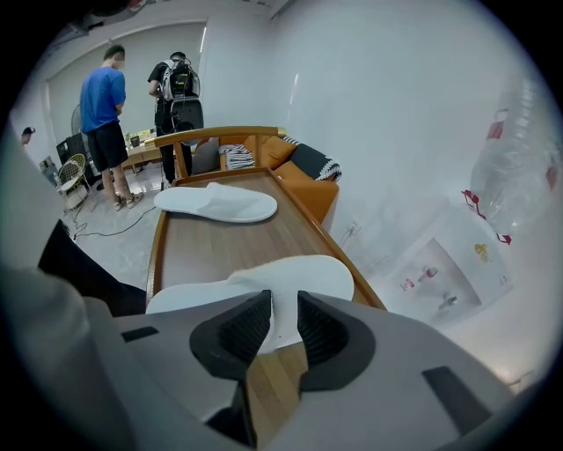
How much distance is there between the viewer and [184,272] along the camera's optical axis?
0.525 ft

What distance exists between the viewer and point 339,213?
34.77 inches

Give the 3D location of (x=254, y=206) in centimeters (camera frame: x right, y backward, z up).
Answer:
(-6.0, -26.8, 4.1)

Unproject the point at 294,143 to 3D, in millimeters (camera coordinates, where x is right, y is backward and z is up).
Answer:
(95, -1104, 769)

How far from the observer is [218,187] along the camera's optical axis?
0.252 meters

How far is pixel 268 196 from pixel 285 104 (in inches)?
62.87

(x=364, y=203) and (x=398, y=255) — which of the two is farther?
(x=364, y=203)

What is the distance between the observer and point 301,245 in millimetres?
230

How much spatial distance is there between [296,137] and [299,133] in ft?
0.211

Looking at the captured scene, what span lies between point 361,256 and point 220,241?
81.6cm

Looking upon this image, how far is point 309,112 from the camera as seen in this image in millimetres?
923

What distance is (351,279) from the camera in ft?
0.548

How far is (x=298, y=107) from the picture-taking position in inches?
40.32

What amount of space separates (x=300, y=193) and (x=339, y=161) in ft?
1.235

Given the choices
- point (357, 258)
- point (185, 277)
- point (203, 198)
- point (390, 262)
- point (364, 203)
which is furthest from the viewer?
point (357, 258)

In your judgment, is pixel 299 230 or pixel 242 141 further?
pixel 242 141

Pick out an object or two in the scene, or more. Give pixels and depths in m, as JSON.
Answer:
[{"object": "table", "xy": [220, 247], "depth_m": 0.204}]

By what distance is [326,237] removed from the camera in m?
0.237
